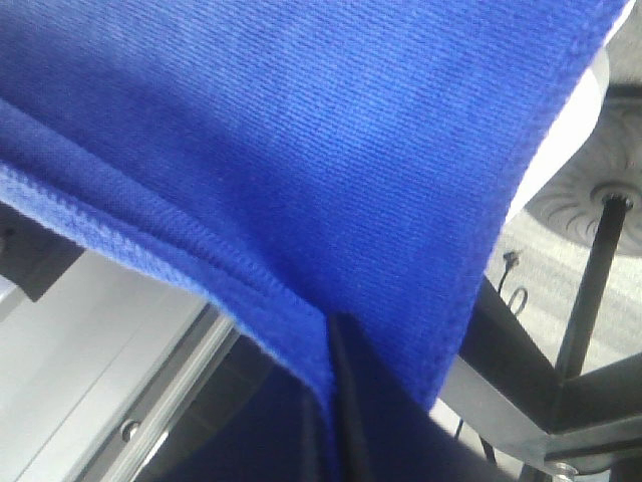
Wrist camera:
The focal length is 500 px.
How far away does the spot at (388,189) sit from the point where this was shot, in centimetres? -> roughly 11.8 cm
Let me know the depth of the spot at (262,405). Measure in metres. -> roughly 0.080 m
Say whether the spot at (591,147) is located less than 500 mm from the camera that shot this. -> no
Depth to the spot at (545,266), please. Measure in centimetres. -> roughly 140.0 cm
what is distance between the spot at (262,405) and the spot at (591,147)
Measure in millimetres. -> roughly 1108 mm
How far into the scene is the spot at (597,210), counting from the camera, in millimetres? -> roughly 1121 mm
